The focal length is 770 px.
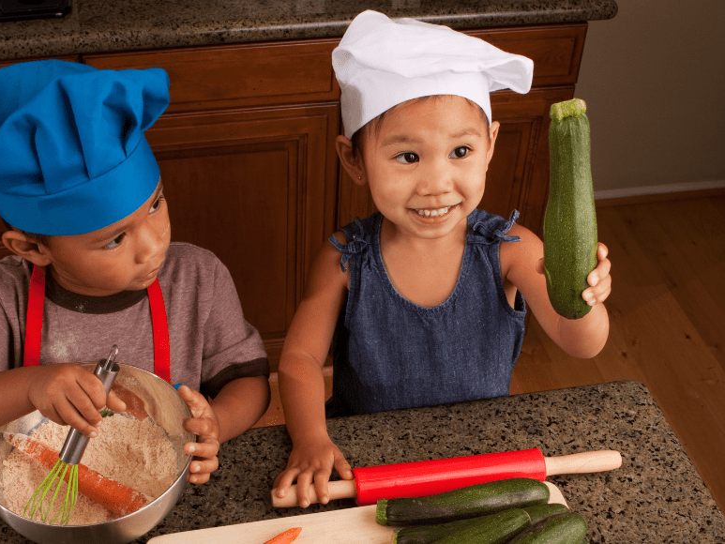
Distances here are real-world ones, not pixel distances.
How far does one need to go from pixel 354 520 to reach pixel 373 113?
458 mm

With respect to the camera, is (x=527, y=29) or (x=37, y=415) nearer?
(x=37, y=415)

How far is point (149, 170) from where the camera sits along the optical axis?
2.79 feet

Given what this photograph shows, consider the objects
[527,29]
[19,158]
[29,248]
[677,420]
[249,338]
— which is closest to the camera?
[19,158]

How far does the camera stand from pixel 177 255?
3.54 feet

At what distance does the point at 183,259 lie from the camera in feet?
3.52

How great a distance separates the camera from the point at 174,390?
2.68 feet

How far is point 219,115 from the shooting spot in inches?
64.3

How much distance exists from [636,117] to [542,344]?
889mm

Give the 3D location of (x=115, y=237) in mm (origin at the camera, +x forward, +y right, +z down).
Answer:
(863, -280, -39)

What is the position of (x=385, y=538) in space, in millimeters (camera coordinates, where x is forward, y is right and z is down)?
(776, 22, 267)

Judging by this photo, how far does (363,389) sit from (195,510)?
1.45 feet

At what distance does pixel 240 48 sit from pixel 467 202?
0.81 meters

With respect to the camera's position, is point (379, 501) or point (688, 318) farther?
point (688, 318)

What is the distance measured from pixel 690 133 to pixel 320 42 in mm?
1654

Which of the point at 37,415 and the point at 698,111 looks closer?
the point at 37,415

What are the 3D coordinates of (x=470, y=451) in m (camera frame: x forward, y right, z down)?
(0.87, 0.12, 0.20)

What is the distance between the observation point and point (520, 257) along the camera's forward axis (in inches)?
43.1

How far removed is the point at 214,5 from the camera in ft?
5.20

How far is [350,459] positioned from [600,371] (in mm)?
1491

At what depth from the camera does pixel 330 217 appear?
1.86 meters

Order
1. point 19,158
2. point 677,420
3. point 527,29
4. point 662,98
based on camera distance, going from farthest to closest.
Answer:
point 662,98, point 677,420, point 527,29, point 19,158

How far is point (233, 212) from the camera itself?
70.7 inches
